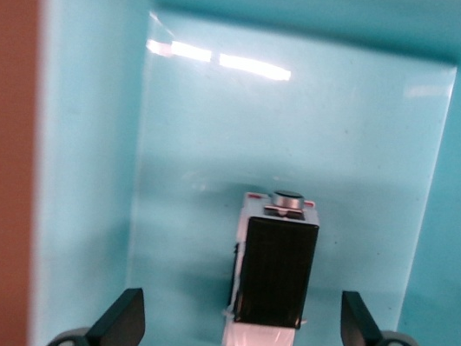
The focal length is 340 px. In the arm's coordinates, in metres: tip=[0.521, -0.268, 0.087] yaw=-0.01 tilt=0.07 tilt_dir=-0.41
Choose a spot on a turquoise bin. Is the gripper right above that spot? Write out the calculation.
Turquoise bin: pixel (376, 92)
Going straight down, the gripper lands at: (245, 267)
Gap right in the picture: about 0.098 m
Gap up in the picture: about 0.107 m
Picture right, in the arm's axes = (cos(yaw), sin(yaw)) = (cos(-0.01), sin(-0.01)) = (1.000, -0.010)
Picture up, in the arm's axes = (-sin(yaw), cos(yaw)) = (0.010, 1.000)
Move = gap right * picture right + gap up * picture up = 0.098 * (1.000, -0.010) + 0.107 * (0.010, 1.000) = (0.099, 0.106) m
Target = tip + move = (0.521, -0.268) + (0.099, 0.106) = (0.620, -0.162) m
Distance to move = sqrt(0.099^2 + 0.106^2) = 0.145 m
Lined up (within 0.02 m)? 0.145 >= 0.02, so no
